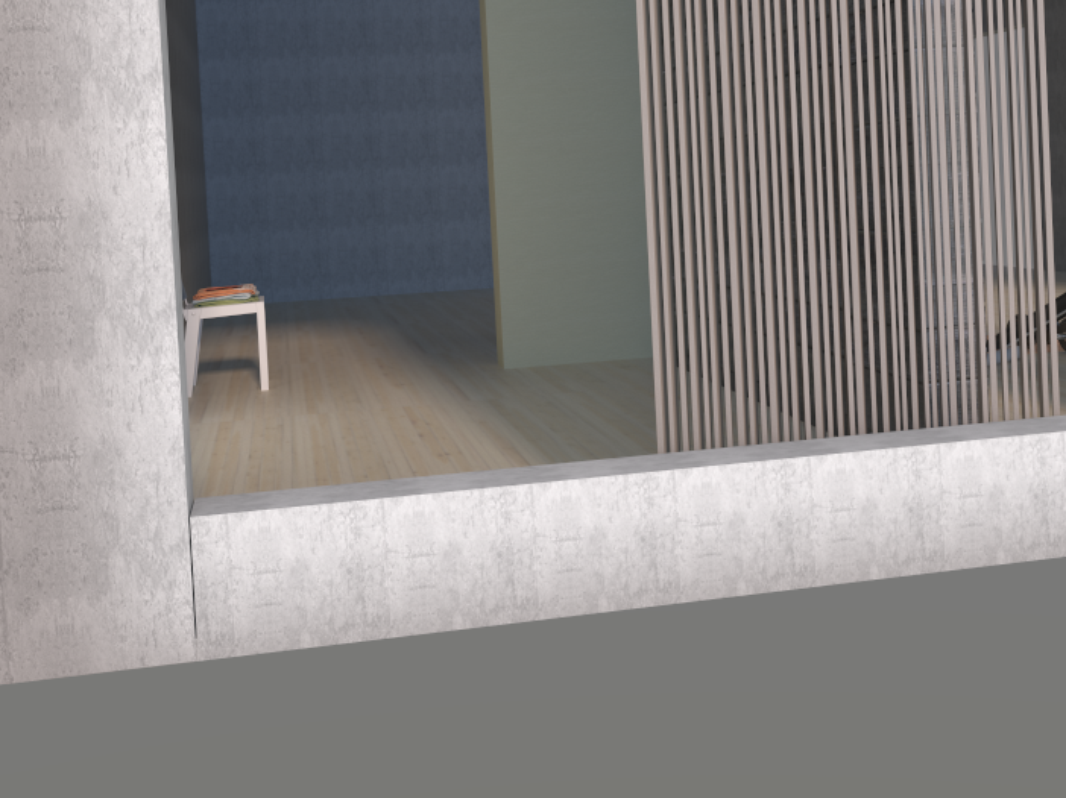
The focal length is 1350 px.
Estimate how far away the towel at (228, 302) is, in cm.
660.6
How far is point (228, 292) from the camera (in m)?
6.58
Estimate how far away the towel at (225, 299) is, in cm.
661.0
